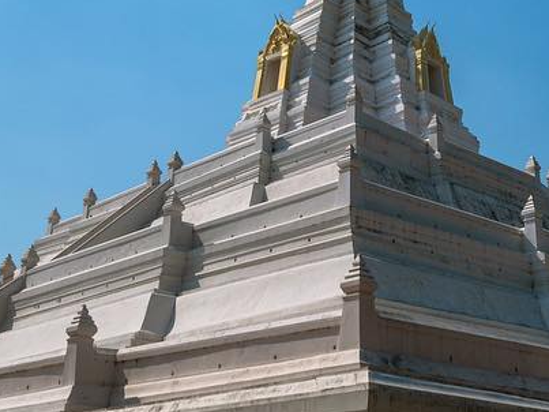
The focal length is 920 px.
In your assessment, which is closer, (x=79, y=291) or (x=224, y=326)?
(x=224, y=326)

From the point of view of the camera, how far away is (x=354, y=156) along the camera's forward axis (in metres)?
22.3

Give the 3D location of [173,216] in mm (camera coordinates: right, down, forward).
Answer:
(-2724, 262, 25772)

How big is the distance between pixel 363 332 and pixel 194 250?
441 inches

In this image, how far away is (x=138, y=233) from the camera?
27.5 m

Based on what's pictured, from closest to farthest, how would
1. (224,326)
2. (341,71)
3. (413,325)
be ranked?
(413,325) < (224,326) < (341,71)

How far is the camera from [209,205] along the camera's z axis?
30.0 meters

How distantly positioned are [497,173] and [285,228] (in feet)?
35.8

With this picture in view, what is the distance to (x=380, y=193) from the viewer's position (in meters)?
22.4

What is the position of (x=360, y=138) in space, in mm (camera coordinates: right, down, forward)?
(2531, -1975, 26812)

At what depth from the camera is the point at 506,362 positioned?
17.8m

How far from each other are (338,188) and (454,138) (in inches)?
657

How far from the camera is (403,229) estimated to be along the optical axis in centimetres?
2207

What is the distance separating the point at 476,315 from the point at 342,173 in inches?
181

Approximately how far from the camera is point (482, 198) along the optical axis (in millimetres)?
29463

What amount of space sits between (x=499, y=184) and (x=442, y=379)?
1590cm

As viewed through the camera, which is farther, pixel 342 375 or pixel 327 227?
pixel 327 227

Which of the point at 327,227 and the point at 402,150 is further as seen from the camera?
the point at 402,150

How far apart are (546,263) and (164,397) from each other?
11.2m

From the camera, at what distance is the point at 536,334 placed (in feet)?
71.8

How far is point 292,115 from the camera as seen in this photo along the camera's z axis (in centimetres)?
3742

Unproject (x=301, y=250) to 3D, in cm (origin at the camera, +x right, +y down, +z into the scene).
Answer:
(68, 105, 2216)

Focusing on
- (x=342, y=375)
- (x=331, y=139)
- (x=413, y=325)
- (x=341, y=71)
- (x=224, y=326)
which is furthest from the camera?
(x=341, y=71)
